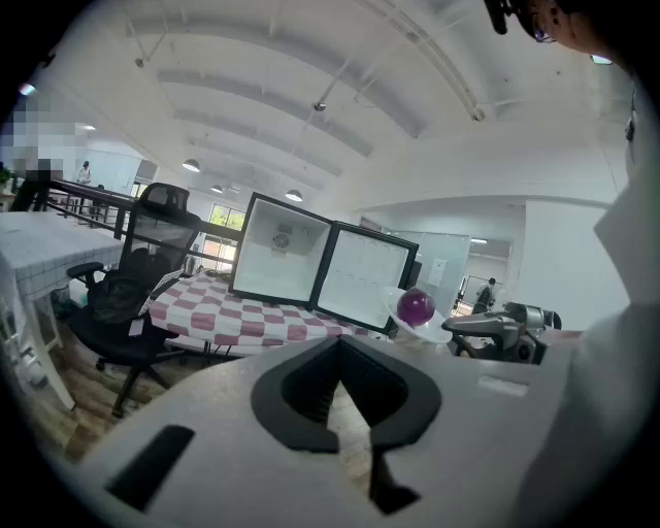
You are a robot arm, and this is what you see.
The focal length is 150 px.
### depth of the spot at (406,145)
roughly 244.6 cm

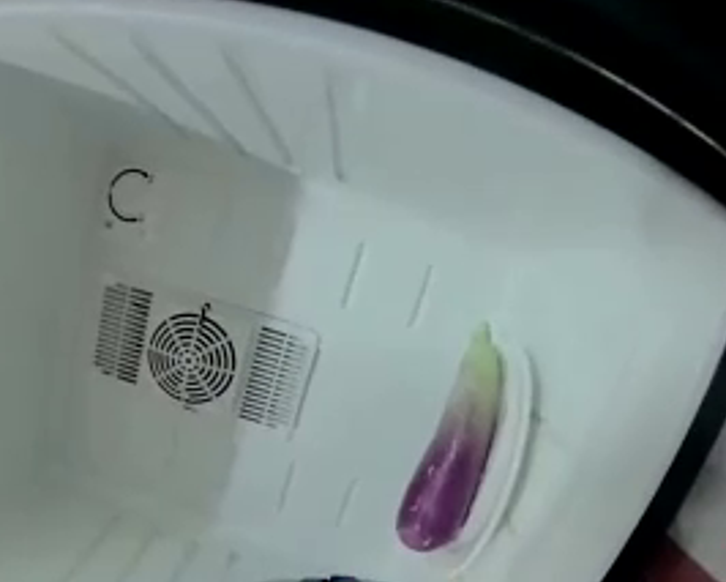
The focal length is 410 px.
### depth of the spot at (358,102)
roughly 18.1 cm

